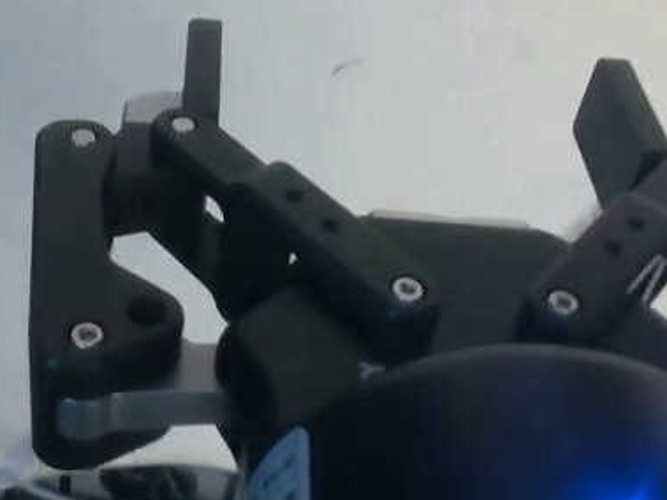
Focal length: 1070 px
Input: Of the two, pixel (148, 492) and pixel (261, 104), which is closest to the camera?
Output: pixel (261, 104)
Input: Along the viewing direction, how far away is pixel (16, 4) (cm)?
Output: 46.2 centimeters
Input: In this picture, how far from the camera is pixel (270, 39) (cm)?
Output: 47.6 centimeters
Input: Could you estimate how far pixel (308, 43) is from the camera (cm)?
Output: 47.8 centimeters
